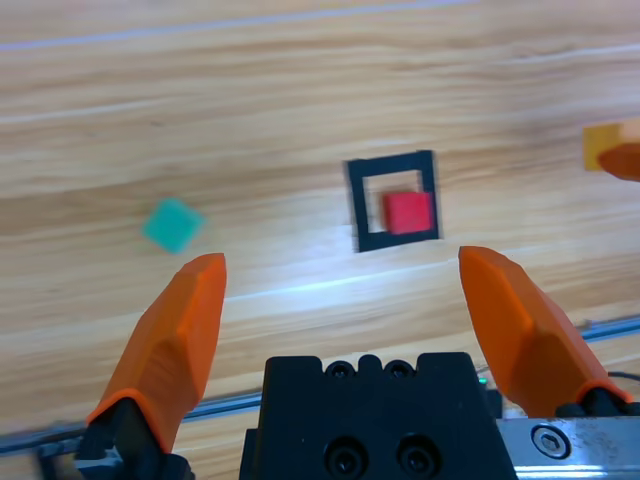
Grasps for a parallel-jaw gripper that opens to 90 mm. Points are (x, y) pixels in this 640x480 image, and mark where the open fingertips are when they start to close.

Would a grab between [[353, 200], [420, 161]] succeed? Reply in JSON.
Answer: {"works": false, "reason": "slips"}

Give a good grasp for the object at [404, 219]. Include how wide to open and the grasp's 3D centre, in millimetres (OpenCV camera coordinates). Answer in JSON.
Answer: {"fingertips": [[397, 177], [411, 242]], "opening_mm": 74, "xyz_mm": [93, -36, 431]}

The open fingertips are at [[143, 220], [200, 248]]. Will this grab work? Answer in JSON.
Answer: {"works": true}

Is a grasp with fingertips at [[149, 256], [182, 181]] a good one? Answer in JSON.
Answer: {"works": true}

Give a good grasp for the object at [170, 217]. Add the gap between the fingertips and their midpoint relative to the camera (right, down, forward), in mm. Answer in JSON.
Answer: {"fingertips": [[150, 209], [205, 239]], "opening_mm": 63, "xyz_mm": [-146, -19, 407]}

